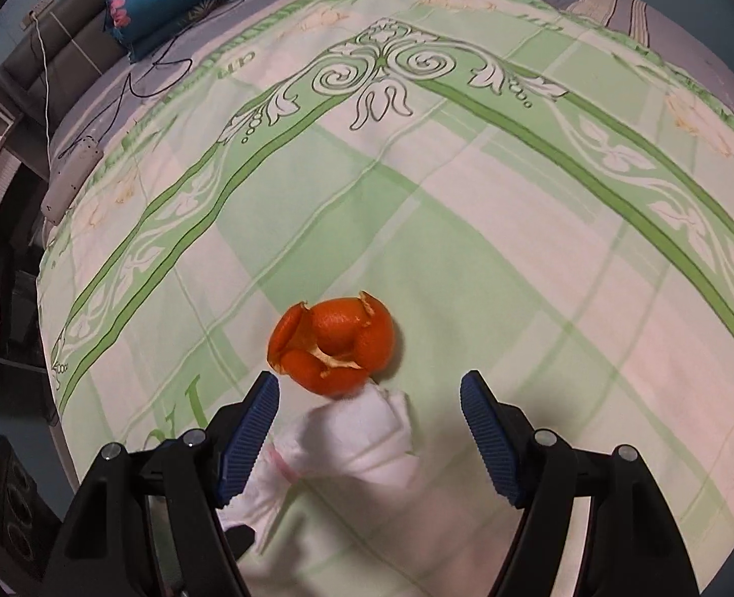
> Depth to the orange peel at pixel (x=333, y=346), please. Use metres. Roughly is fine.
Its depth is about 0.15 m.
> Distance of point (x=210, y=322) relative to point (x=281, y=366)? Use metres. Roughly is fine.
approx 0.08 m
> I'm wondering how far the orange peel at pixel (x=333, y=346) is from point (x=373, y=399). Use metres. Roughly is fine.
That's roughly 0.03 m.
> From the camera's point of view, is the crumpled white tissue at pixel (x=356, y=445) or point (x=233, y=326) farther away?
The farther one is point (x=233, y=326).
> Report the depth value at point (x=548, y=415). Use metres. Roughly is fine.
Estimated at 0.14 m.
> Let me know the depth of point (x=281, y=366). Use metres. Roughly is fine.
Close to 0.16 m.
